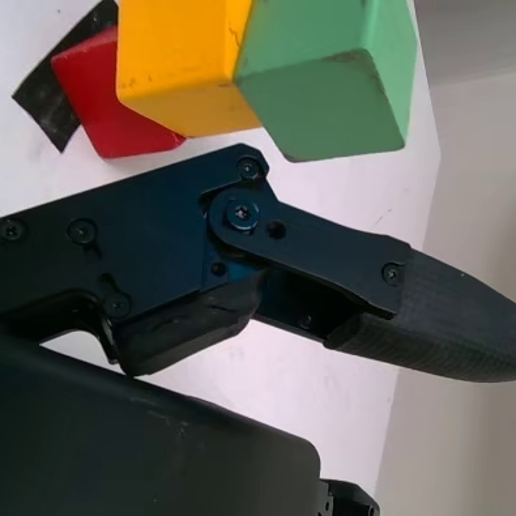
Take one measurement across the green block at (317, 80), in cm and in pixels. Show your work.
Physical size ≈ 6.1 cm
Opposite edges: (235, 80), (412, 80)
Apparent size = 412 - 235 = 177 px
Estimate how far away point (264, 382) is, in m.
0.381
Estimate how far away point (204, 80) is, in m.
0.173
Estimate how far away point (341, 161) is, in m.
0.503
